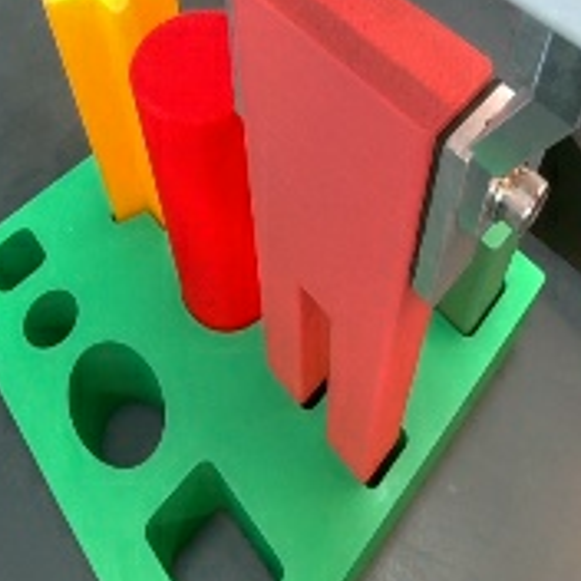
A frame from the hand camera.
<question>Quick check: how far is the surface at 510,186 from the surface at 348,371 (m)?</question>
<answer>0.099 metres</answer>
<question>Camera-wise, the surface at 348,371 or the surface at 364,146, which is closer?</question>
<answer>the surface at 364,146</answer>
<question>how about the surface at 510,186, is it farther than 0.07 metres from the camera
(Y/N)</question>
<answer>Y</answer>
